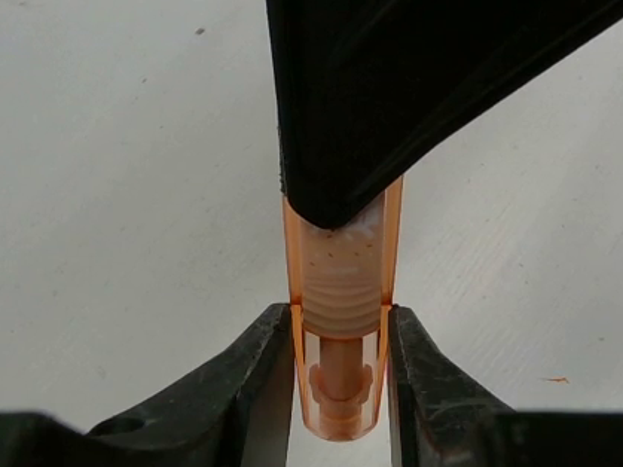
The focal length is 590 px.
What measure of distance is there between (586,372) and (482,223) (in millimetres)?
101

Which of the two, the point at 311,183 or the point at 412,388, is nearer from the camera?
the point at 412,388

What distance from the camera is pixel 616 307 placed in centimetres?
30.2

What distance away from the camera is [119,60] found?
449 millimetres

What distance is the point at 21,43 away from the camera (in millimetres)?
477

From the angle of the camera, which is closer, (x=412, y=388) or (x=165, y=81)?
(x=412, y=388)

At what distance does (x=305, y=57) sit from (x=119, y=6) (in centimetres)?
42.4

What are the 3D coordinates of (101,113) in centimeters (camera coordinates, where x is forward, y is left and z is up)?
(43.1, 14.8, 8.5)

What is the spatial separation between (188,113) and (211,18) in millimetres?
85

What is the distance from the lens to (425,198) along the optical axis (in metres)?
0.352

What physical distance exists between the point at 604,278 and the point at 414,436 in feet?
0.909

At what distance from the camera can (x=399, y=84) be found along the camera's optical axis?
102 mm

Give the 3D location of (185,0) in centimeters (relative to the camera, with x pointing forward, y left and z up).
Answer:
(46.1, 9.6, 17.7)

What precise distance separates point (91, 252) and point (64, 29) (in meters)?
0.199

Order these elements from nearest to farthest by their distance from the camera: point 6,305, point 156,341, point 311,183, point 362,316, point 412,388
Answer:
point 412,388, point 311,183, point 362,316, point 156,341, point 6,305

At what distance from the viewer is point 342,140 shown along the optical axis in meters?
0.111

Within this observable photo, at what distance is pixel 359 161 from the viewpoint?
0.371ft

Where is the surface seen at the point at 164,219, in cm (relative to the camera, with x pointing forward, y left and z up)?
(38.4, 9.3, 0.9)

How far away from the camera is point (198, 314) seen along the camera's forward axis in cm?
35.2

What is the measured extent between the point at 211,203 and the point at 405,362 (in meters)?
0.294

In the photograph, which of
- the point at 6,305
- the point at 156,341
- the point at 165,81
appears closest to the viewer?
the point at 156,341

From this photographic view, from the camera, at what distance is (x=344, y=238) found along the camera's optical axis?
0.133 meters

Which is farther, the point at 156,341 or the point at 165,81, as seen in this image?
the point at 165,81
